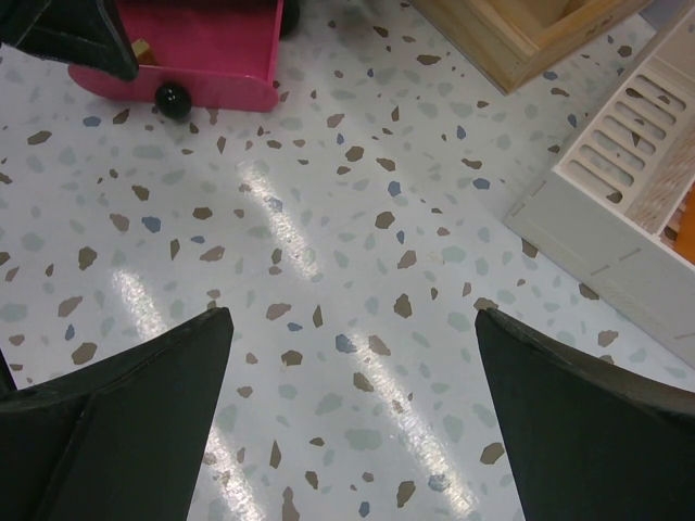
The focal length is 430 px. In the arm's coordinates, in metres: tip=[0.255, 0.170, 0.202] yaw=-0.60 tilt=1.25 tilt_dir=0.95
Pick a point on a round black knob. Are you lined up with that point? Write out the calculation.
Round black knob: at (172, 98)
Where the gripper would land if lowered straight down: (338, 382)
Error right in the picture: about -0.146 m
Error up in the picture: about 0.227 m
Picture right, in the arm's axes = (cos(yaw), sin(yaw)) = (cos(-0.60), sin(-0.60)) = (0.825, -0.565)
Picture up, in the arm's axes = (-sin(yaw), cos(yaw)) = (0.565, 0.825)
Move = error right * picture right + error up * picture up = -0.146 * (0.825, -0.565) + 0.227 * (0.565, 0.825) = (0.008, 0.270) m
Goal = tip + move = (0.255, 0.170) + (0.008, 0.270) = (0.263, 0.440) m
Length of the move = sqrt(0.008^2 + 0.270^2) = 0.270 m
Lined up (within 0.02 m)? 0.270 >= 0.02, so no
